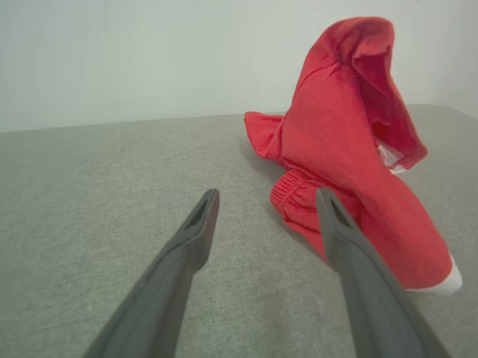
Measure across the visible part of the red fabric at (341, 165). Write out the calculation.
Actual size ≈ 12.5 cm
Endpoints: (275, 184), (421, 144)
Apparent size = sqrt((421 - 275)^2 + (184 - 144)^2) = 151 px
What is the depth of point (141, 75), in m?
0.473
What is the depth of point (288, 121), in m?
0.208
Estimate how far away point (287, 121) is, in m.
0.210
